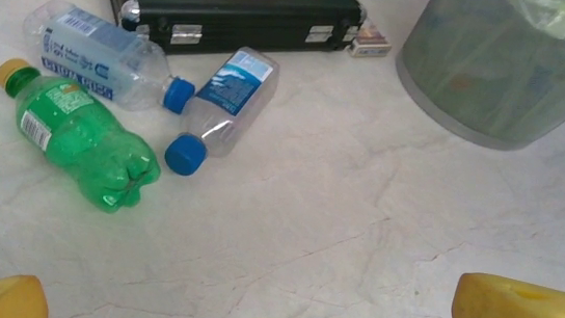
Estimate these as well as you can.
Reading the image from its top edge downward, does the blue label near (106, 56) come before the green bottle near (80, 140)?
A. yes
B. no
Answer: A
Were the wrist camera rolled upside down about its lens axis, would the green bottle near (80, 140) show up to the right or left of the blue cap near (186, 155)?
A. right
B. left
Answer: A
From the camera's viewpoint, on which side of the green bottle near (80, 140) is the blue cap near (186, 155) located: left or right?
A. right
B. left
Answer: A
